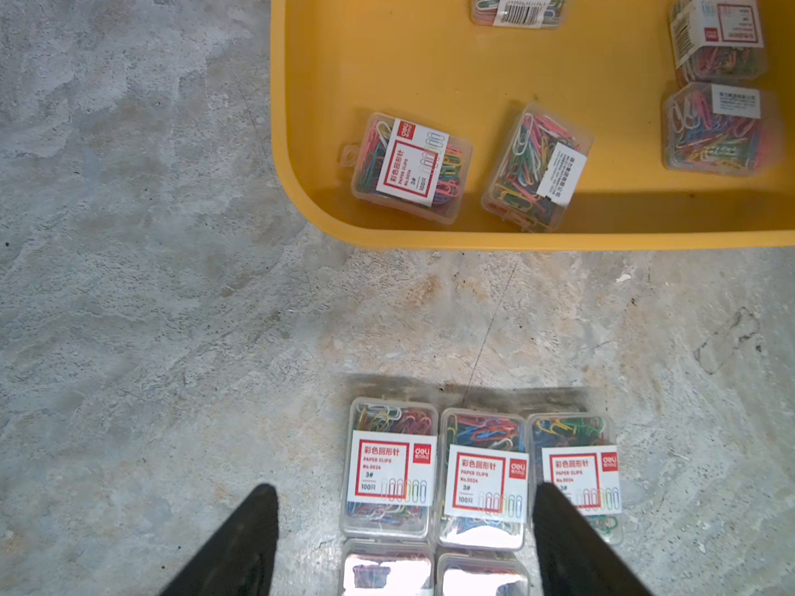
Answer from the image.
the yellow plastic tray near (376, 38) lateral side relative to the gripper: left
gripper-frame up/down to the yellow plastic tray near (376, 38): 11.8cm up
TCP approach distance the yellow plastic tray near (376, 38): 25.5cm
